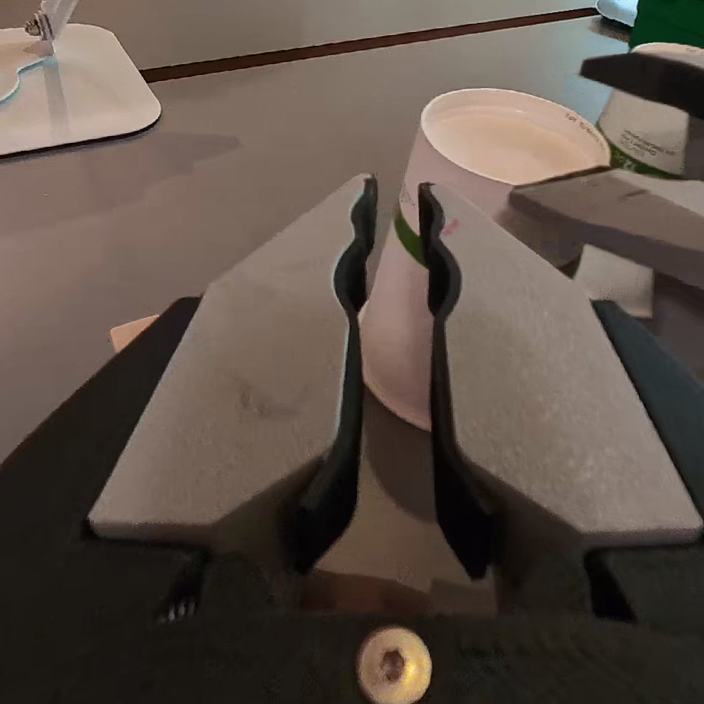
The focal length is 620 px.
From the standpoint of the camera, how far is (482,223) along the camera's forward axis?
0.109 m

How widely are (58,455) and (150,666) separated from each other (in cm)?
3.0

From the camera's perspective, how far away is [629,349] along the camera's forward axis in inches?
3.33

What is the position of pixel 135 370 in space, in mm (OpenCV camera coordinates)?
(-28, 1, 86)

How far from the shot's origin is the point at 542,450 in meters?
0.074

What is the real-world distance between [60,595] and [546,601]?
4.6 centimetres

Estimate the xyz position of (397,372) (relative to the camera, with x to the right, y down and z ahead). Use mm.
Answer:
(18, 5, 238)

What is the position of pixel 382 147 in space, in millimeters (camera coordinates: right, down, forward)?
(21, -134, 378)

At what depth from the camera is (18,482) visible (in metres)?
0.075

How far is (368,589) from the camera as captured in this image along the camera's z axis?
0.209 m

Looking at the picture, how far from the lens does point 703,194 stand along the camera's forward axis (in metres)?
0.135

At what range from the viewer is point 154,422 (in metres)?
0.080

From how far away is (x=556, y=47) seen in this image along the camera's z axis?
51.4cm

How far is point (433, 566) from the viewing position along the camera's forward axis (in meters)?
0.215
